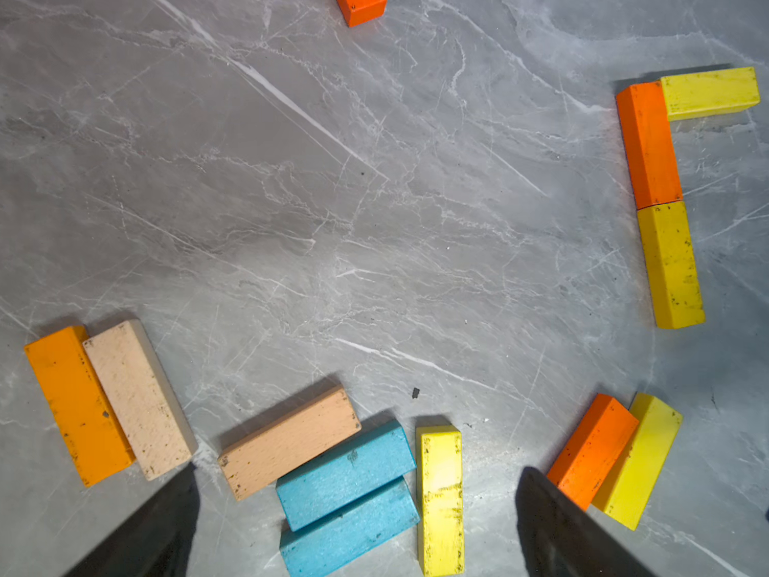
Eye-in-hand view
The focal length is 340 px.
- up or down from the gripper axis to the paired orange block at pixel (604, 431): Down.
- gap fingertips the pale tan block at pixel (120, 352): 185 mm.
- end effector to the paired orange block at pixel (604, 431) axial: 120 mm.
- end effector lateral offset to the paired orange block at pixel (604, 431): Right 180 mm.
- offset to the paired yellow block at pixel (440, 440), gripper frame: Right 55 mm / down 101 mm / forward 104 mm.
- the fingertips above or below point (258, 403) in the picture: Below.
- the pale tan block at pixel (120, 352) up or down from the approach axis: Down.
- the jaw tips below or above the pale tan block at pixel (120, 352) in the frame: Below.
